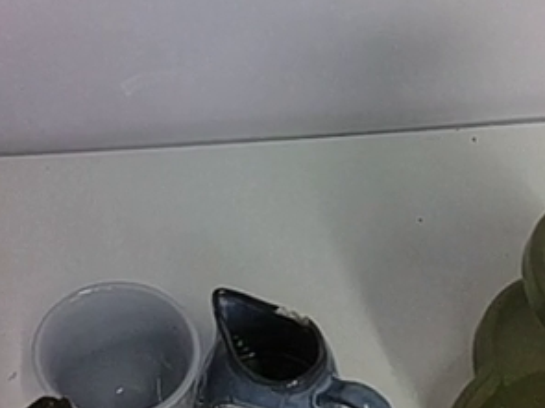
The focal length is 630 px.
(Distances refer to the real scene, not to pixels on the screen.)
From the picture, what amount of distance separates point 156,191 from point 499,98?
0.374 meters

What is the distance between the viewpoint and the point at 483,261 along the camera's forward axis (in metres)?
0.497

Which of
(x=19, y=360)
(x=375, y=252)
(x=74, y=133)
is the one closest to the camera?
(x=19, y=360)

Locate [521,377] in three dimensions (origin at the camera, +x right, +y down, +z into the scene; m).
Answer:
(0.171, 0.126, 0.409)

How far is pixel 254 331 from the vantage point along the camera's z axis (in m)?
0.356

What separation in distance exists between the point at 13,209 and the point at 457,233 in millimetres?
374

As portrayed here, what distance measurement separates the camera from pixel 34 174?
1.763ft

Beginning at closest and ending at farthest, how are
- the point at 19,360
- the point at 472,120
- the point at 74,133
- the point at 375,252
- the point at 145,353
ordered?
the point at 145,353, the point at 19,360, the point at 375,252, the point at 74,133, the point at 472,120

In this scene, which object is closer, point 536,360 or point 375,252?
point 536,360

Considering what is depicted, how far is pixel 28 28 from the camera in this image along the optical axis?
0.489 m

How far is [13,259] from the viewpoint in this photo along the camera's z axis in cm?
46.8

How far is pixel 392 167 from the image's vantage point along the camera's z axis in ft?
1.898

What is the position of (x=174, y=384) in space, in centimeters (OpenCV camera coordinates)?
(-5.7, 10.4, 35.1)

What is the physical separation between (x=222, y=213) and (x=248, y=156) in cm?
7.8

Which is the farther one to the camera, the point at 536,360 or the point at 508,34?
the point at 508,34

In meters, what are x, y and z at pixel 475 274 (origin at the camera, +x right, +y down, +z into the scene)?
(0.161, 0.059, 0.487)

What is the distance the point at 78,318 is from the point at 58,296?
125mm

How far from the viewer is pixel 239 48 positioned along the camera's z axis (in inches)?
21.41

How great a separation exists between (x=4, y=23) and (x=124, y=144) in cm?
16.6

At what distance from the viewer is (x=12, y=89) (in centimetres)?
52.6

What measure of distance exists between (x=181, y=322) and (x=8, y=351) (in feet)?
0.537

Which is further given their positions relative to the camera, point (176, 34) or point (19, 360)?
point (176, 34)

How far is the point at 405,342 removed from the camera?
0.438 metres
